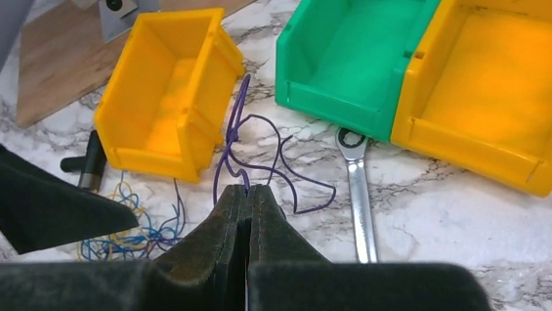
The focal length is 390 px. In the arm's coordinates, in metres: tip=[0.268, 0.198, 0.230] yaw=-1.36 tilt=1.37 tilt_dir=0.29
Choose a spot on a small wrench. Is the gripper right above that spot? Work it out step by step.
Small wrench: at (353, 152)
Going straight down, the gripper lands at: (352, 275)
Error right in the image: about 0.016 m
Error up in the image: about 0.107 m
Image right, in the arm's axes = (cos(yaw), sin(yaw)) = (cos(-1.36), sin(-1.36)) = (0.209, -0.978)
Image up, in the arm's axes = (-sin(yaw), cos(yaw)) = (0.978, 0.209)
Move = error right * image right + error up * image up = 0.016 * (0.209, -0.978) + 0.107 * (0.978, 0.209) = (0.108, 0.007) m
New position = tip + move = (0.268, 0.198) + (0.108, 0.007) = (0.376, 0.205) m
Distance to move = sqrt(0.108^2 + 0.007^2) = 0.108 m
Lined up (within 0.02 m)? 0.108 >= 0.02, so no
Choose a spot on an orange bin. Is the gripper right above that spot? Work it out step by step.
Orange bin: at (488, 105)
Going straight down, the gripper lands at: (352, 275)
Error right in the image: about 0.138 m
Error up in the image: about 0.133 m
Image right, in the arm's axes = (cos(yaw), sin(yaw)) = (cos(-1.36), sin(-1.36)) = (0.209, -0.978)
Image up, in the arm's axes = (-sin(yaw), cos(yaw)) = (0.978, 0.209)
Move = error right * image right + error up * image up = 0.138 * (0.209, -0.978) + 0.133 * (0.978, 0.209) = (0.159, -0.107) m
New position = tip + move = (0.268, 0.198) + (0.159, -0.107) = (0.427, 0.091) m
Distance to move = sqrt(0.159^2 + (-0.107)^2) = 0.192 m
Lined up (within 0.02 m)? 0.192 >= 0.02, so no
